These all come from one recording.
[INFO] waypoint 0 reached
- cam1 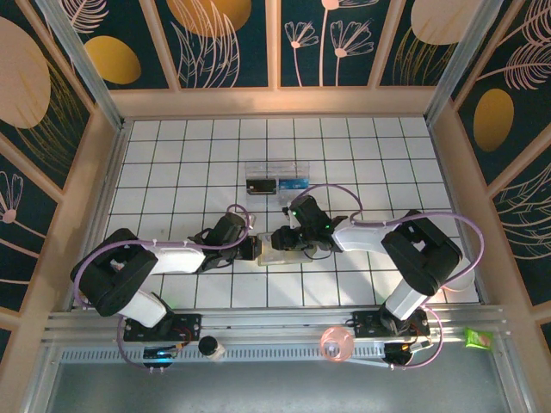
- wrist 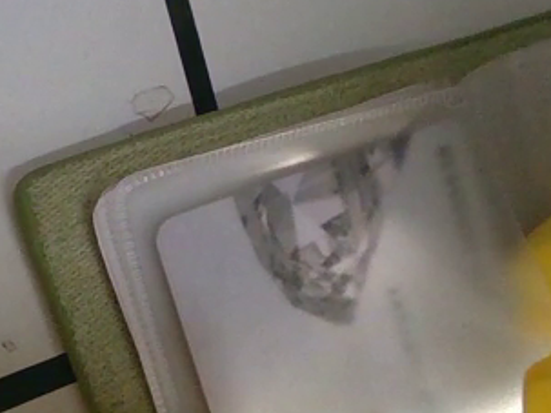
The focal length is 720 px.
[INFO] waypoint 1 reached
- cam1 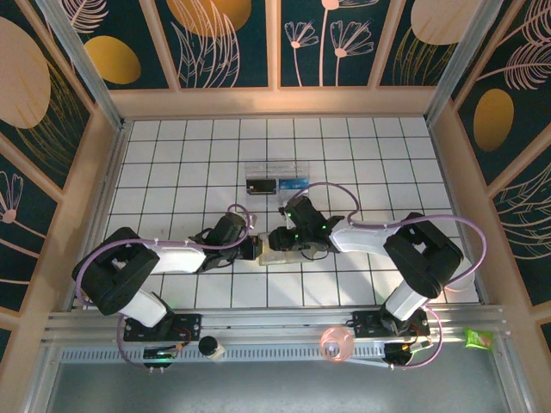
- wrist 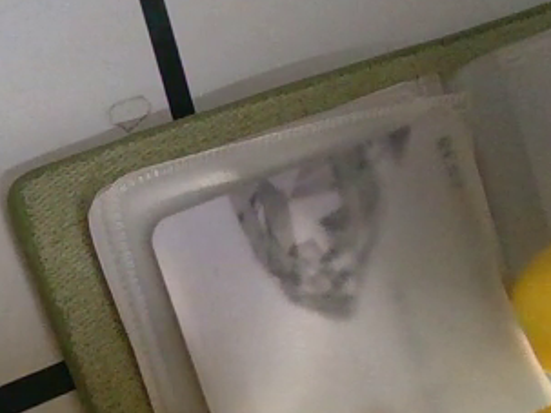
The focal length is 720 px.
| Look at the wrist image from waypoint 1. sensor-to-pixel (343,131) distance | 11.1 centimetres |
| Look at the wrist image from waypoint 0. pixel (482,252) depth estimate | 12.0 centimetres |
